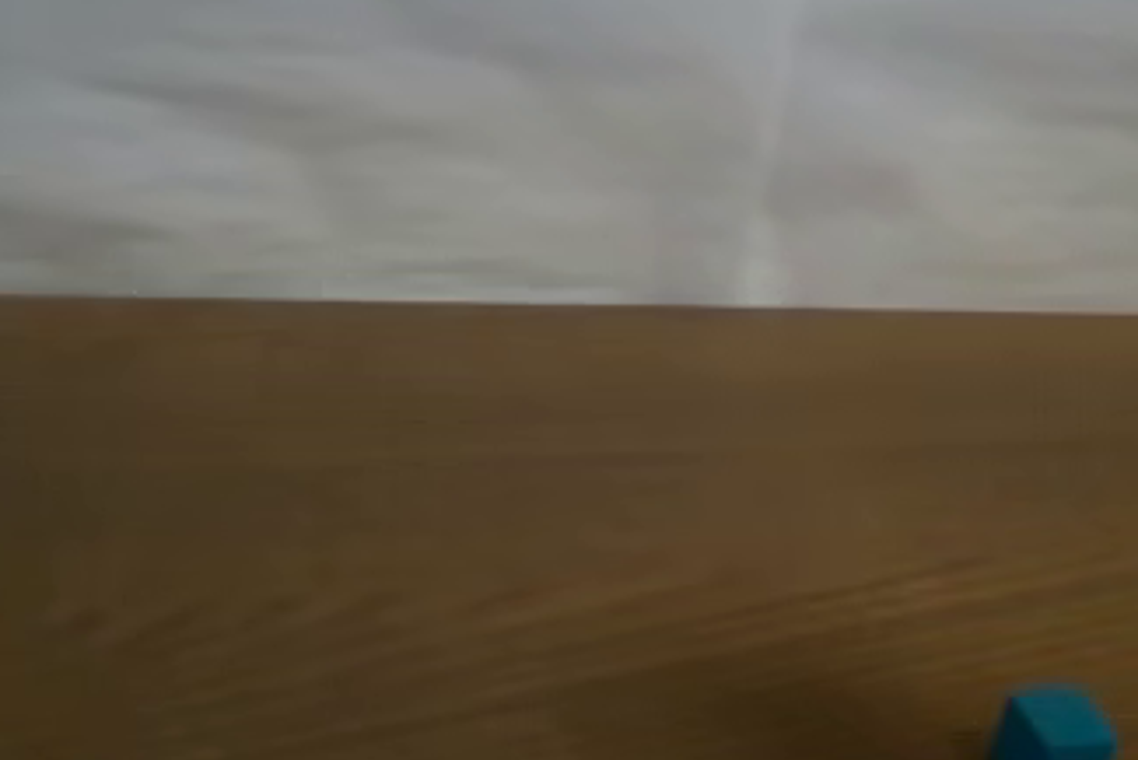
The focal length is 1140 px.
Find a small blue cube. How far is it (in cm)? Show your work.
Pixel: (1055, 747)
Edge pixels: (989, 747), (1115, 747)
Size in the image = 1115 - 989 = 126 px
Physical size ≈ 3.9 cm
Depth = focal length * physical size / size in the image = 1140 * 3.9 / 126 = 35.3 cm
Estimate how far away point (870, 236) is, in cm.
69.7
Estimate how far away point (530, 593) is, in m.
0.422
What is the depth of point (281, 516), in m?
0.441
